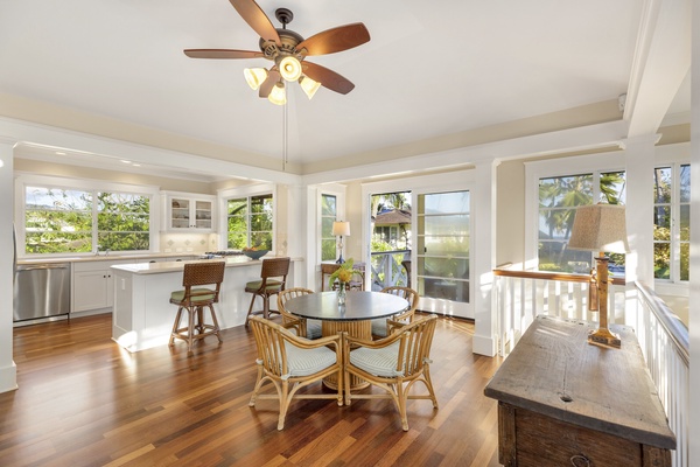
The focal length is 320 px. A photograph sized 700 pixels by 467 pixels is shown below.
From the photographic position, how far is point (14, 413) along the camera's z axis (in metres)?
2.34

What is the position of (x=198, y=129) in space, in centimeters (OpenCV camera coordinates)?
(-183, -126, 391)

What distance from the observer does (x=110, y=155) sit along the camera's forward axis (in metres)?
3.39

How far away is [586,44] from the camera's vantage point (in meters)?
2.43

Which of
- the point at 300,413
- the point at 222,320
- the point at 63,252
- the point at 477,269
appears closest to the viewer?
the point at 300,413

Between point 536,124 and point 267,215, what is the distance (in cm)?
473

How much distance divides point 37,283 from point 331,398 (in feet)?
15.8

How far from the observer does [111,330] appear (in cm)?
434

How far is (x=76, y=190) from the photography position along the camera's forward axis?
5.55 metres

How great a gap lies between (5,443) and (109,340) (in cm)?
210

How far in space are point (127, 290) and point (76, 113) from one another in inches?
75.7

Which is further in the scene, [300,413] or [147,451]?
[300,413]

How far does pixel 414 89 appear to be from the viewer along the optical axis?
3.31 m

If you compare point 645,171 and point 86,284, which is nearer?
point 645,171

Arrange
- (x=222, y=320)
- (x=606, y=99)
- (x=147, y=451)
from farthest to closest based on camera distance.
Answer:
(x=222, y=320)
(x=606, y=99)
(x=147, y=451)

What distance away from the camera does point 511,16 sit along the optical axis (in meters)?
2.34

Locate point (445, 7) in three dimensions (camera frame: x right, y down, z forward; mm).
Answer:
(703, -1669, 2389)

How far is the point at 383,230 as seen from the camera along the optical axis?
25.2ft

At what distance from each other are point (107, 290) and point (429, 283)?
17.3 ft

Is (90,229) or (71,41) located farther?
(90,229)

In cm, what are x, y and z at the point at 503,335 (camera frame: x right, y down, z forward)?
(167, 111, 352)

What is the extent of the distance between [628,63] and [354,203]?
4251 millimetres

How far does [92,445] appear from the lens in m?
2.00
